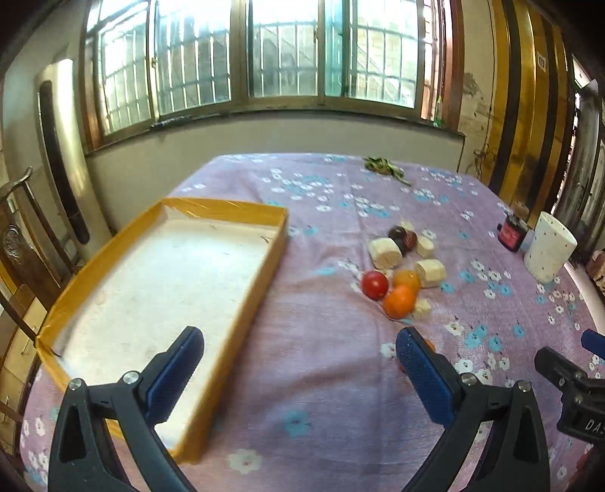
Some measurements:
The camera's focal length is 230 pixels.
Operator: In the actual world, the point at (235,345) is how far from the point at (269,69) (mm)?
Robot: 1524 mm
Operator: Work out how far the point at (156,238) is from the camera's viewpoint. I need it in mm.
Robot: 320 mm
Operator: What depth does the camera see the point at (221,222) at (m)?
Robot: 0.348 m
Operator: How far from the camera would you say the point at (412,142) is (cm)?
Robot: 112.4 cm
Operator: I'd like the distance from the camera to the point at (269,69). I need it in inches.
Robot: 41.8 in
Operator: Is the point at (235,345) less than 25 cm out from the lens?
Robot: yes
